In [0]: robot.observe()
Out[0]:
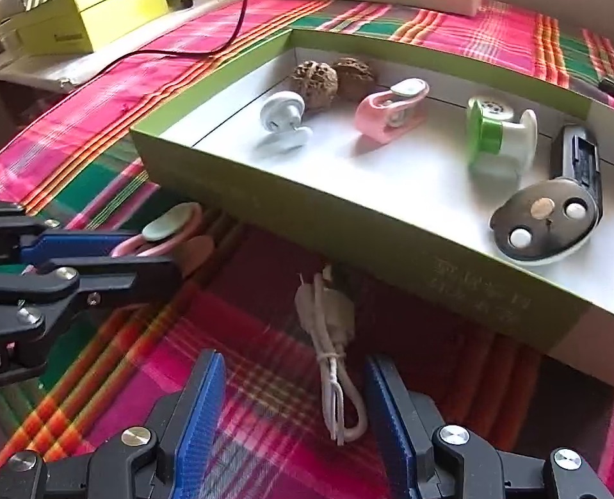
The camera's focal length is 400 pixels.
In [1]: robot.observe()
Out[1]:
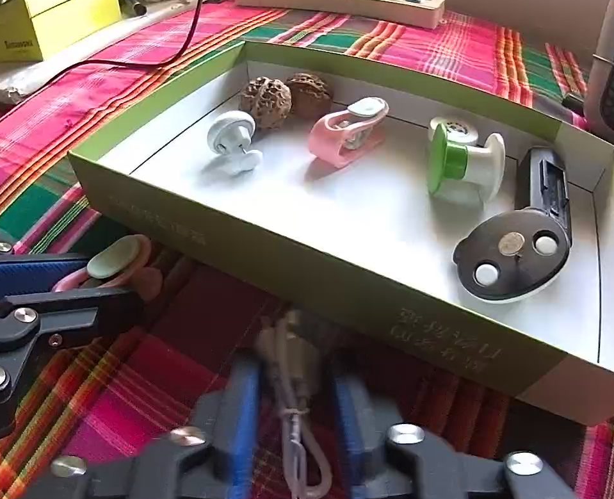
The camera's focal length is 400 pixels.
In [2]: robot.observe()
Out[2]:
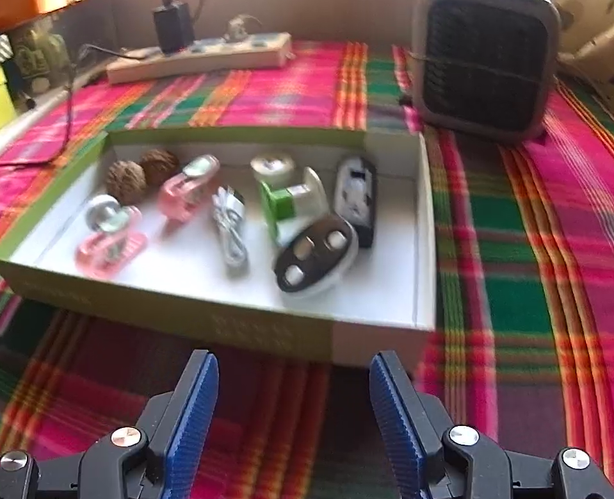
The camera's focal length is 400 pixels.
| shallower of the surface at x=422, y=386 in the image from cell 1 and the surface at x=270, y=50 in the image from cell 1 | the surface at x=422, y=386 in the image from cell 1 |
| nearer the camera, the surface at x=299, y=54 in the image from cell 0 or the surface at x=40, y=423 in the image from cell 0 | the surface at x=40, y=423 in the image from cell 0 |
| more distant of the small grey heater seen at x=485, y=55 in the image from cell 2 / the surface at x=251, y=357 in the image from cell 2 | the small grey heater seen at x=485, y=55 in the image from cell 2 |
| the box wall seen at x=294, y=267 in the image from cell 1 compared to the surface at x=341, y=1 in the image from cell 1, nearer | the box wall seen at x=294, y=267 in the image from cell 1 |
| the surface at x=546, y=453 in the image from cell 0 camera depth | 9.8 centimeters |
